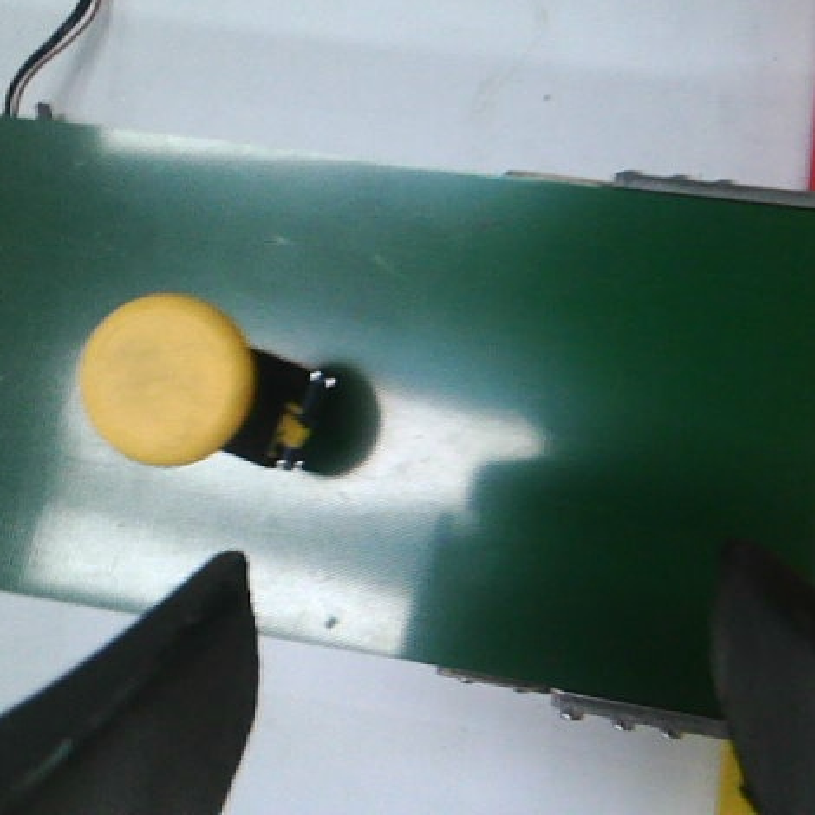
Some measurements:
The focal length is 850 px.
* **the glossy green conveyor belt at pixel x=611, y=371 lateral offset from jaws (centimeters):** right 3.5
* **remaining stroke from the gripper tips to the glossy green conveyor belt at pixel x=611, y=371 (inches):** 5.4
